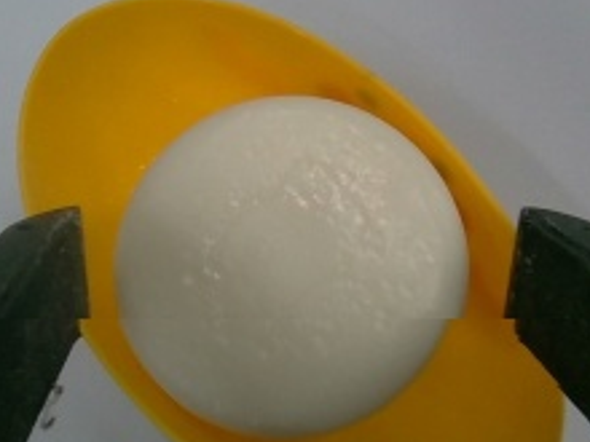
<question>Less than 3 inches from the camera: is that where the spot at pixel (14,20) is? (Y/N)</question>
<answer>N</answer>
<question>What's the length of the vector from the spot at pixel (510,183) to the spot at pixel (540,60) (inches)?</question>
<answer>1.5</answer>
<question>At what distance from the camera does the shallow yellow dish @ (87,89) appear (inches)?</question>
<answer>4.8</answer>
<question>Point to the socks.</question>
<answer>no socks in view</answer>
